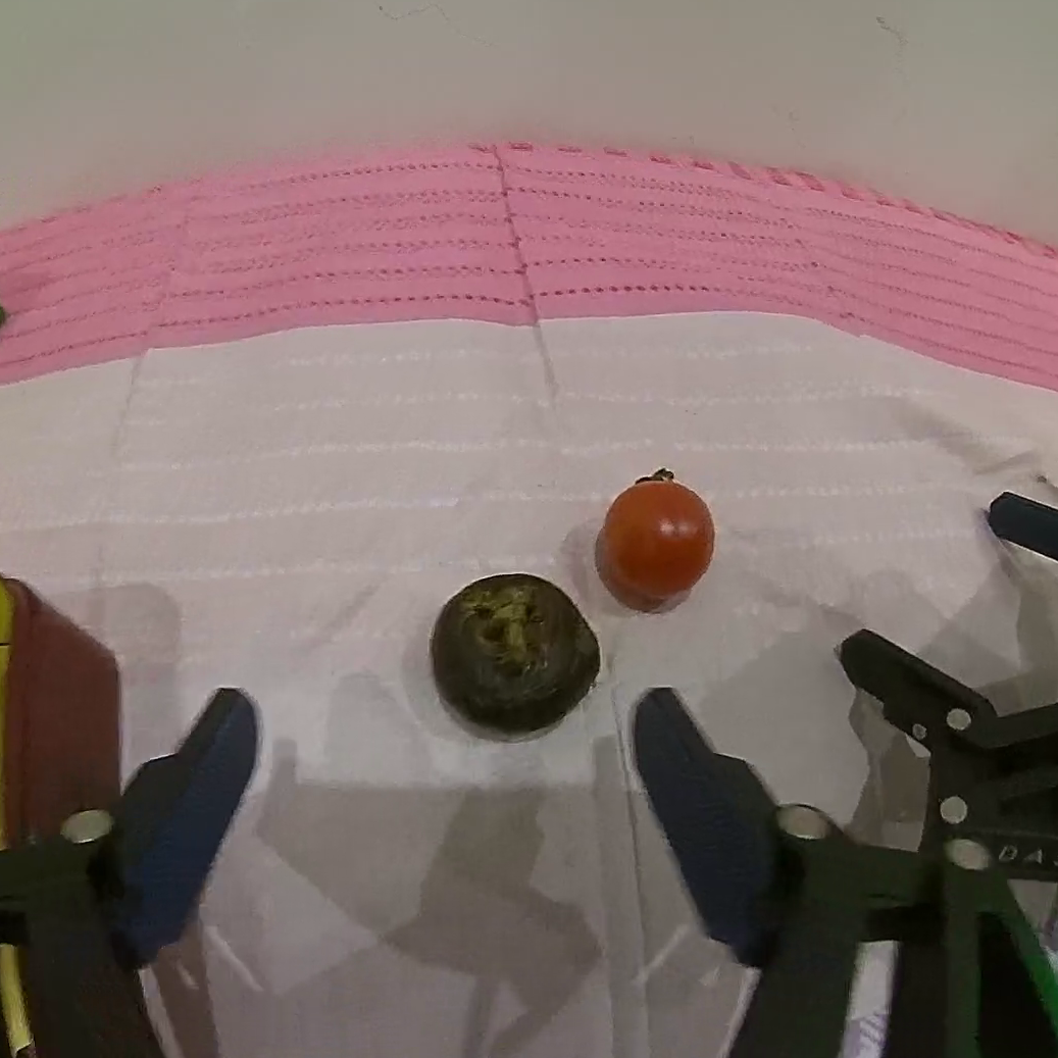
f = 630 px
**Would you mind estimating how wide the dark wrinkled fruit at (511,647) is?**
Approximately 4.0 cm.

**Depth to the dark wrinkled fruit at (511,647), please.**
14.1 cm from the camera.

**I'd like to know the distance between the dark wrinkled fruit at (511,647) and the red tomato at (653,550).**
4.7 cm or so.

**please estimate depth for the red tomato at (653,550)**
Around 15.7 cm.

